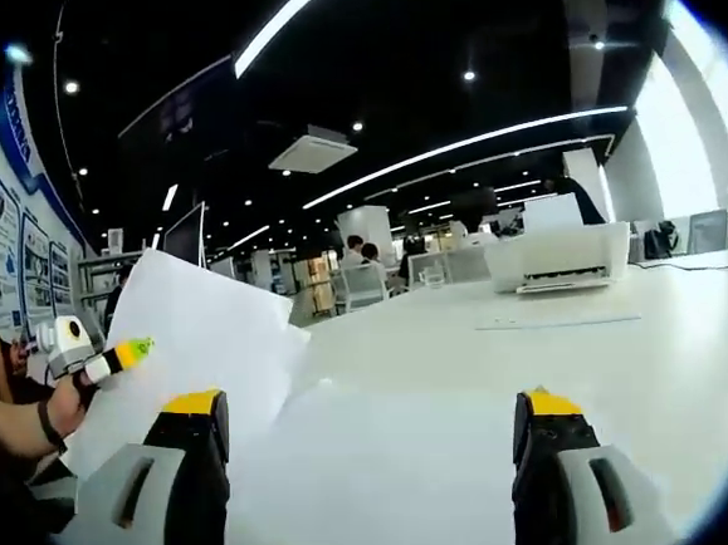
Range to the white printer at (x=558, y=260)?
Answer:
55.5 centimeters
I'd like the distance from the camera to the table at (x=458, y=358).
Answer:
31.6 centimeters
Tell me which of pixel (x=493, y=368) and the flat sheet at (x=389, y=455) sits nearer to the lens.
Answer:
the flat sheet at (x=389, y=455)
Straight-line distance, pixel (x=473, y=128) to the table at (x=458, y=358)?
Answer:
440.4 centimeters
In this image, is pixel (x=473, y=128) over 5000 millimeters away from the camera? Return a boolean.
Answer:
false
